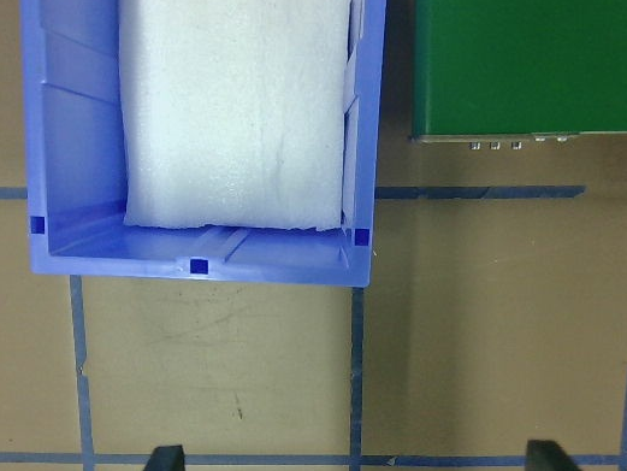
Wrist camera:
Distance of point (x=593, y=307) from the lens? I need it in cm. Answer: 47.3
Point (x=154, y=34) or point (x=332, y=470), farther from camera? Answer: point (x=332, y=470)
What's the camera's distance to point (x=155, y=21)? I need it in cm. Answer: 41.0
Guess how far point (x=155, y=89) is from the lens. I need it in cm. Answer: 41.6
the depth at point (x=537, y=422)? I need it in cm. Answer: 48.6
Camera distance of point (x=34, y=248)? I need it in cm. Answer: 32.6
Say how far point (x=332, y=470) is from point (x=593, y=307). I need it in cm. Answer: 26.7
